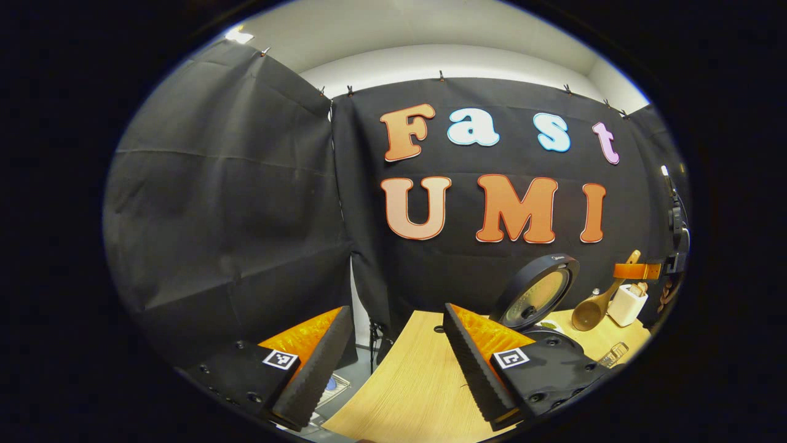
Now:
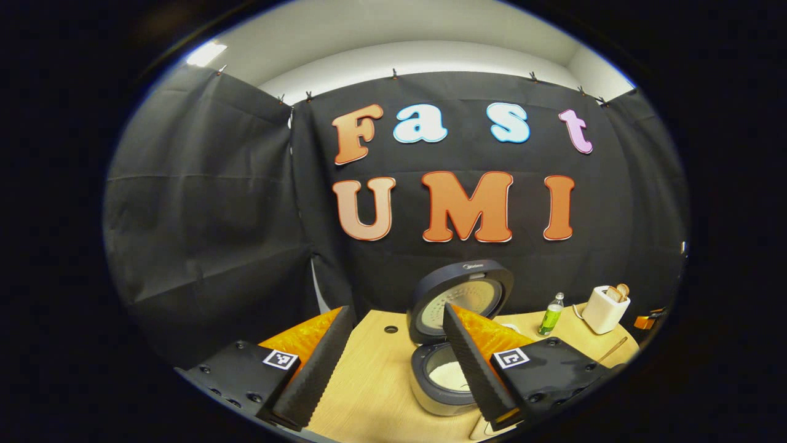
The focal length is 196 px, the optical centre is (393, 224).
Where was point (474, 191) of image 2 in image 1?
[525, 195]
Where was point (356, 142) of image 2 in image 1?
[408, 140]
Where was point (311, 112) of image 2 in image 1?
[353, 106]
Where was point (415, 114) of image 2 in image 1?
[468, 117]
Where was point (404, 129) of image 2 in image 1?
[458, 131]
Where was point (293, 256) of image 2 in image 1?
[335, 254]
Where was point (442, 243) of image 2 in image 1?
[493, 244]
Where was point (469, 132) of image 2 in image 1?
[519, 139]
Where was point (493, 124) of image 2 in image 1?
[539, 133]
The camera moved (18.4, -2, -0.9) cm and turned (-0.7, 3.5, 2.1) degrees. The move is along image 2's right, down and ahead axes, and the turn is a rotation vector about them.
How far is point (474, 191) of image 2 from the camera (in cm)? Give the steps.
Match in image 1: (525, 195)
Lens distortion: too large to triangulate
Depth ≈ 74.1 cm
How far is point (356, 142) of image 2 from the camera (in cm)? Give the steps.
Match in image 1: (408, 140)
Lens distortion: too large to triangulate
Depth ≈ 88.2 cm
